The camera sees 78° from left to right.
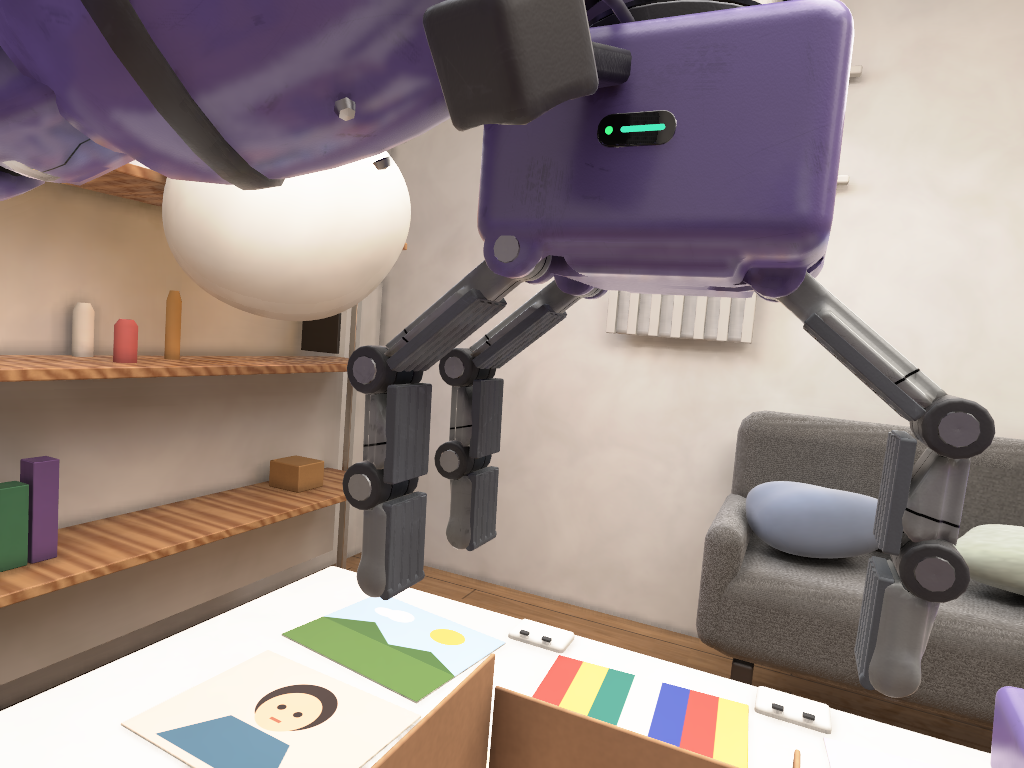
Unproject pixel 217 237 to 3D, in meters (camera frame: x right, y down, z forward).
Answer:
(-0.609, -0.303, 1.304)

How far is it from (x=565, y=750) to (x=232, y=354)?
6.088ft

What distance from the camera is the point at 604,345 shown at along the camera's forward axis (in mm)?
2789

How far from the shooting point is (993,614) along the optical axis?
165.9 centimetres

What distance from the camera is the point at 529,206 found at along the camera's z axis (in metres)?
0.164

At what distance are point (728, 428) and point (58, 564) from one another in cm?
223.7

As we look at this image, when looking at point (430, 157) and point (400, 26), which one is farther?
point (430, 157)

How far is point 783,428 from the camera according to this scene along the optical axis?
2.199 metres

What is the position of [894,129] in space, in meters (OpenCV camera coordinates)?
(1.394, -0.928, 2.300)

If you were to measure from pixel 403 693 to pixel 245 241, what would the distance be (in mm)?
943

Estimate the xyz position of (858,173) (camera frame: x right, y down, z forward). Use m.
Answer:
(1.292, -0.785, 2.353)

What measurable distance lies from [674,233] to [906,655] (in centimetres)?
12.0

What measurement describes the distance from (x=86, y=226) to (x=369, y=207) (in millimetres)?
748

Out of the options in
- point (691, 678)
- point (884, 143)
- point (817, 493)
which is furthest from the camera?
point (884, 143)

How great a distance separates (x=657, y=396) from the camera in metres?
2.698

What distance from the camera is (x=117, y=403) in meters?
1.660

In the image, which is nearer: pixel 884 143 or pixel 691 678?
pixel 691 678

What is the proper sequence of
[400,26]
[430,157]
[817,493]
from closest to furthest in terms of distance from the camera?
[400,26] → [817,493] → [430,157]

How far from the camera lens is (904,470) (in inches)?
6.18

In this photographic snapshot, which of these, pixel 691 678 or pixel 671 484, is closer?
pixel 691 678

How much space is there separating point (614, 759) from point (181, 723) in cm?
55.7

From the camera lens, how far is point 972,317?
2.222 m

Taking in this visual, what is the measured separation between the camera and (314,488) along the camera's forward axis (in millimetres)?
2113
